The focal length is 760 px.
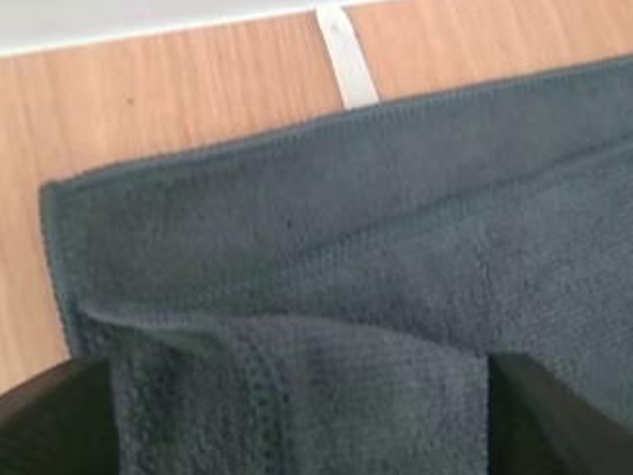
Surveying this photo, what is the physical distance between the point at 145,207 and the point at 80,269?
2.1 centimetres

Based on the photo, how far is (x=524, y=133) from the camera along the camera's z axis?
0.22m

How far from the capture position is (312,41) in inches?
8.52

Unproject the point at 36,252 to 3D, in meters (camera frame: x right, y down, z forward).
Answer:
(-0.068, 0.003, 0.190)

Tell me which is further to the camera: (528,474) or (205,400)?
(205,400)

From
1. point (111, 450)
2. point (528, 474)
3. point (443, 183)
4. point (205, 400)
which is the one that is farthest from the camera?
point (443, 183)

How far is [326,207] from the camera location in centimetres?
20.1

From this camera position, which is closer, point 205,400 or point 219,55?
point 205,400

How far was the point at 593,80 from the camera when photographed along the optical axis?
0.23m

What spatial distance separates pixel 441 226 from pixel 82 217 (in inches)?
3.58

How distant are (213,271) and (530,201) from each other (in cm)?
9.0

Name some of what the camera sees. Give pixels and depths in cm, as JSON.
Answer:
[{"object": "towel", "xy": [563, 261], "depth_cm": 20.7}]

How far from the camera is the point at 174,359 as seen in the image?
0.18m

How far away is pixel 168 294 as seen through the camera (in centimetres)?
18.8

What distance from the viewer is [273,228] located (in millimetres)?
197

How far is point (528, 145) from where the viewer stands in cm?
21.6

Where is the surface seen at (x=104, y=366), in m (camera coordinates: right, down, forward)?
(-0.033, 0.020, 0.121)

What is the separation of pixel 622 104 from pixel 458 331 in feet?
0.30
